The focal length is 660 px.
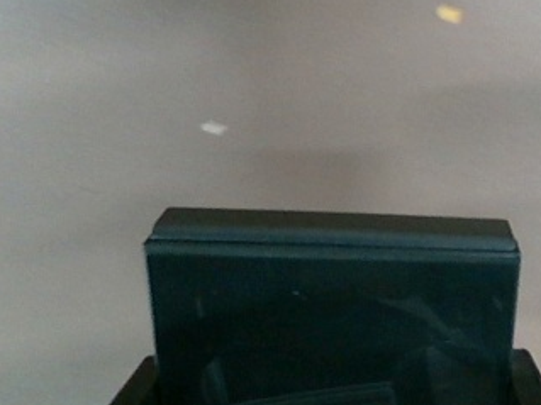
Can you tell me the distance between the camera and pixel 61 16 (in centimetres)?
21.1

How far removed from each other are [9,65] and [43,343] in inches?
4.26

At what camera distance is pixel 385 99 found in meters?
0.20

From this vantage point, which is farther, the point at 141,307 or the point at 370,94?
the point at 141,307

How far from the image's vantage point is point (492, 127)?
20.0 centimetres

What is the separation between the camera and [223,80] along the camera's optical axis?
0.21m

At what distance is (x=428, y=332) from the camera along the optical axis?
12.6 cm

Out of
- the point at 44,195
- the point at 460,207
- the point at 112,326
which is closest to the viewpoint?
the point at 460,207

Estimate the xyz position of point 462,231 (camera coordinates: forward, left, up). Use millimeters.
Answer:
(124, -37, -6)

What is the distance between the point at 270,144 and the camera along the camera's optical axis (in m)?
0.22

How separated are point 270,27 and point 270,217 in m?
0.09

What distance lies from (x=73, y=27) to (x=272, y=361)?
13.1 cm

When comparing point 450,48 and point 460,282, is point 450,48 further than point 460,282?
Yes

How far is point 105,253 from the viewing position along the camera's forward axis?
24.7 centimetres

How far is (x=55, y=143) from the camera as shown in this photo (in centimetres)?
23.1

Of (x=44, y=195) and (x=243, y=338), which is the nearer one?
(x=243, y=338)

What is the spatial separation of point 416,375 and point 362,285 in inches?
0.88

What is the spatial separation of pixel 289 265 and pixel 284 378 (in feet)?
0.08

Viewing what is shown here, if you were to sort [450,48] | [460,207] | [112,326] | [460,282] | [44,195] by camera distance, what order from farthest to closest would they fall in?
[112,326] → [44,195] → [460,207] → [450,48] → [460,282]

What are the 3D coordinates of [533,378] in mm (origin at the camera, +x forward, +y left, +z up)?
(133, -54, -37)

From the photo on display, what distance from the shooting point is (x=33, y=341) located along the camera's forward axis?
0.889ft

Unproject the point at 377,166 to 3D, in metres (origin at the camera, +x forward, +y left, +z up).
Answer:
(0.213, -0.035, 0.012)

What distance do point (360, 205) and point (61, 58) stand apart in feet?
0.35
